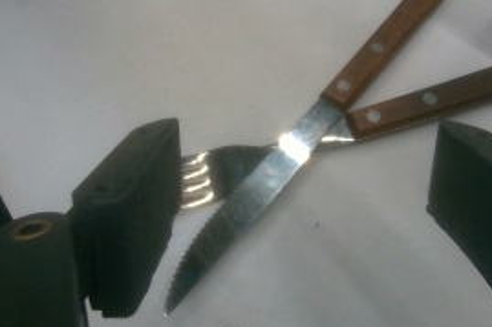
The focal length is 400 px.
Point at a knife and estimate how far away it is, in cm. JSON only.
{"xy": [249, 200], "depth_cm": 16.4}
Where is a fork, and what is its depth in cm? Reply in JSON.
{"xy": [214, 168], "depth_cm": 17.7}
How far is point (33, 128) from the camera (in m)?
0.197
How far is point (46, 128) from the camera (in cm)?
19.7
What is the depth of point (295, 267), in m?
0.156
